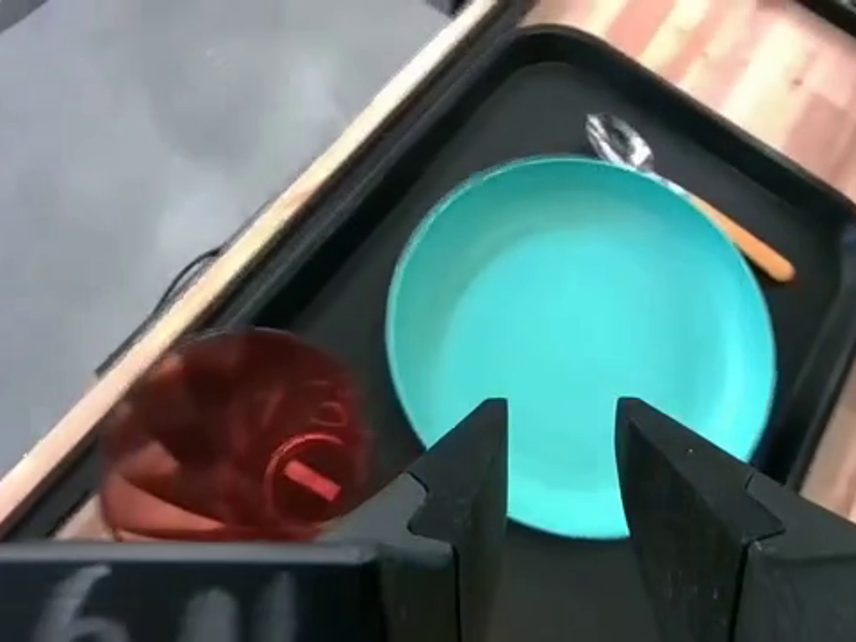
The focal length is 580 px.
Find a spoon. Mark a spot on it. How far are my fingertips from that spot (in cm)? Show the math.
Where the fingertips would meet: pixel (569, 427), depth: about 11.0 cm
Spoon: pixel (621, 145), depth: about 44.2 cm
Forward = object depth - fingertip depth = 44.2 - 11.0 = 33.2 cm
Right of the fingertips: about 7.1 cm
Down from the fingertips: about -15.7 cm
Distance = sqrt(forward^2 + right^2 + down^2) = sqrt(33.2^2 + 7.1^2 + (-15.7)^2) = 37.4 cm
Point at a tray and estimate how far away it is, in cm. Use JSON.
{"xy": [502, 115], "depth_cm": 45.5}
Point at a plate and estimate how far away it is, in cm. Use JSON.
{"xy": [576, 302], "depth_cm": 40.8}
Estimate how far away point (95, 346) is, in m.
1.185
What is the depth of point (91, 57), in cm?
138.8
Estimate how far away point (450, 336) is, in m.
0.381
